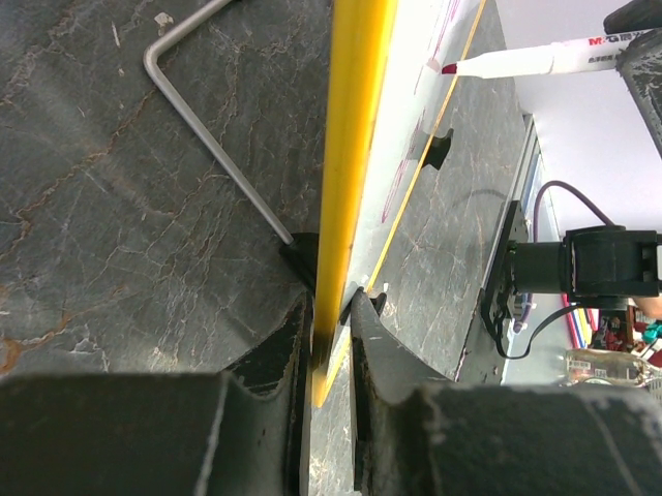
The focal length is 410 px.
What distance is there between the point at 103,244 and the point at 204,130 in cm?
6.4

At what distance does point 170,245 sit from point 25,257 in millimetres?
48

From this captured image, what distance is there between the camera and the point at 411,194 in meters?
0.324

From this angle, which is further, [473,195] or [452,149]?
[473,195]

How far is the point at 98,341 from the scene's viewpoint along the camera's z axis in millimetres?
140

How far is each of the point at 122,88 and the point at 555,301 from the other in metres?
0.802

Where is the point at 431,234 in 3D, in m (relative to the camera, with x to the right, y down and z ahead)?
(0.082, -0.013, 0.352)

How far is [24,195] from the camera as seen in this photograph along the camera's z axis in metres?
0.124

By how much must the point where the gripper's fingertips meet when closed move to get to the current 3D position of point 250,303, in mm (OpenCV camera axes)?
(-39, 6, 44)

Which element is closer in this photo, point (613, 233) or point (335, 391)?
point (335, 391)

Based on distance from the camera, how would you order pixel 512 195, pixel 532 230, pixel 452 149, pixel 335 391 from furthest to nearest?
pixel 532 230
pixel 512 195
pixel 452 149
pixel 335 391

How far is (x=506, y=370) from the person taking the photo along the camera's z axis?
0.499 metres

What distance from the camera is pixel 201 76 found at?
0.575 feet

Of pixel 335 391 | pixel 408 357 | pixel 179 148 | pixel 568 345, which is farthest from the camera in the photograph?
pixel 568 345

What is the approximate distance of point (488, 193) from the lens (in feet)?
1.569

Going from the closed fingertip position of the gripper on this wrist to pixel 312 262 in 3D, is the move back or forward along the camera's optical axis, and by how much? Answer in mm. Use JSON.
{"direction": "forward", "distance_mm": 63}

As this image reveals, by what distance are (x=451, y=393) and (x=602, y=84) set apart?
704 millimetres

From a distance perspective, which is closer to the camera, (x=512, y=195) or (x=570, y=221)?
(x=512, y=195)

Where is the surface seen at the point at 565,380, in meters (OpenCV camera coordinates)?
(0.455, 0.264, 0.803)

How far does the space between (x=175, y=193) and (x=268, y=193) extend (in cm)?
5.1

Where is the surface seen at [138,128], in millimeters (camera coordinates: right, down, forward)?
(-76, -46, 153)

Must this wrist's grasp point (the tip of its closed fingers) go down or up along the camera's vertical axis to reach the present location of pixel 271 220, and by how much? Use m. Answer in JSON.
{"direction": "up", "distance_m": 0.034}

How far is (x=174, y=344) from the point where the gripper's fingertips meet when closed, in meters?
0.067

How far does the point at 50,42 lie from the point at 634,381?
914mm

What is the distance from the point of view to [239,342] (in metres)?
0.187

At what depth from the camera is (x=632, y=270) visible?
0.404m

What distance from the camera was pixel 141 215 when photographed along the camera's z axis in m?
0.153
